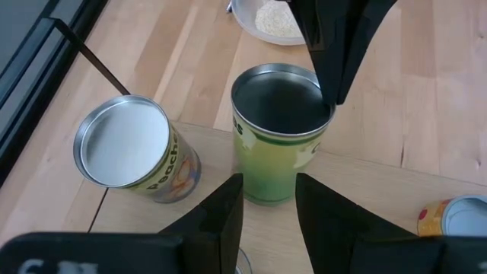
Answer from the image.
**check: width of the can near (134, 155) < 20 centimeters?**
yep

